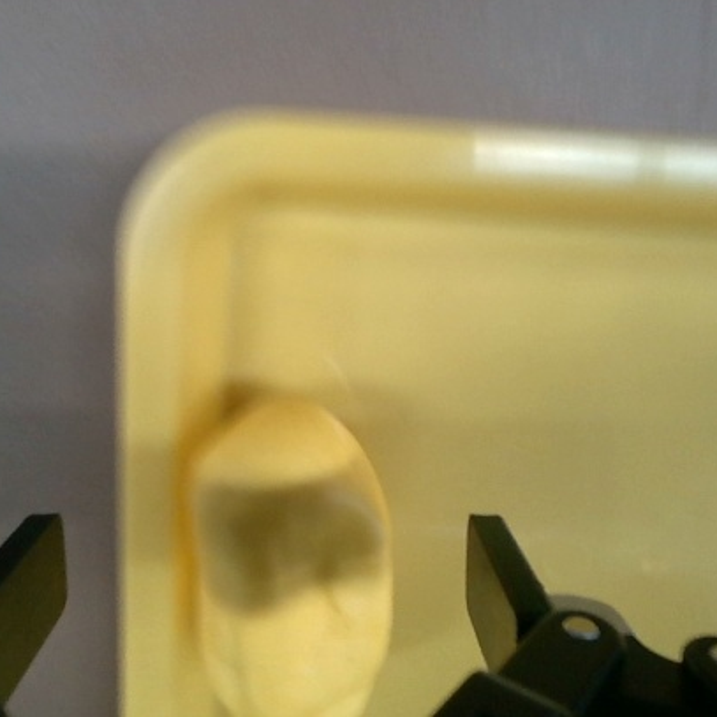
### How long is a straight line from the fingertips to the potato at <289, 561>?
1.4 centimetres.

